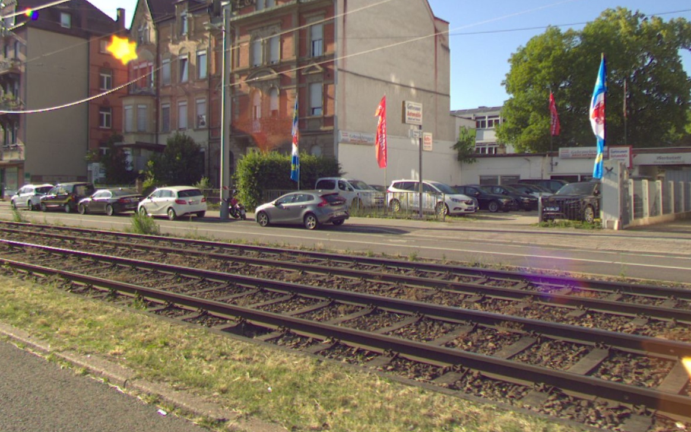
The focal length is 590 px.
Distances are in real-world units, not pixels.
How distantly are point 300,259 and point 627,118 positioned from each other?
192 ft

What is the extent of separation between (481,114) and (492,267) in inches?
2639

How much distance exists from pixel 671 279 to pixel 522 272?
214 centimetres

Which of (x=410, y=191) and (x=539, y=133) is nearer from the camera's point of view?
(x=410, y=191)

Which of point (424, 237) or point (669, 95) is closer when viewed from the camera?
point (424, 237)

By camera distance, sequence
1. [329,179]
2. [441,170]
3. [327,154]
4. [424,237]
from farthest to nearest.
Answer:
[441,170] > [327,154] > [329,179] > [424,237]

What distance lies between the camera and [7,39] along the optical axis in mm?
51688

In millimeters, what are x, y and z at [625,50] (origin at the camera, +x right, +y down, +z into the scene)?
(25942, -14873, 54383)

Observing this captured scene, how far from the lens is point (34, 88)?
166 ft

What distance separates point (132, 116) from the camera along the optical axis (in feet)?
156

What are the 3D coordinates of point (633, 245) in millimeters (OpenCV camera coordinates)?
(8162, 799, 17144)

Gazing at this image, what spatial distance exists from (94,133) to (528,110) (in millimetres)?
41872

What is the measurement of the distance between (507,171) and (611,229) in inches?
1010

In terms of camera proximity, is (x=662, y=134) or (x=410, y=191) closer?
(x=410, y=191)

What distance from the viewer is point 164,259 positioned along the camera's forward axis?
11.9 meters

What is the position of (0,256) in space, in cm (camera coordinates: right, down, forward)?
(-673, 76, 1150)

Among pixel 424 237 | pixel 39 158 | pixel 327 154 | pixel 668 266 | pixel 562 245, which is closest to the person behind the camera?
pixel 668 266

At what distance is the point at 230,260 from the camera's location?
11.3 metres

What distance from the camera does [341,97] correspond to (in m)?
36.1

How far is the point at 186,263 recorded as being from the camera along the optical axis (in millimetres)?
11172

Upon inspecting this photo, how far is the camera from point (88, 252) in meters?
13.2

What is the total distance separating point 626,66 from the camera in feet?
180

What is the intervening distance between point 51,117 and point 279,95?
84.0 feet
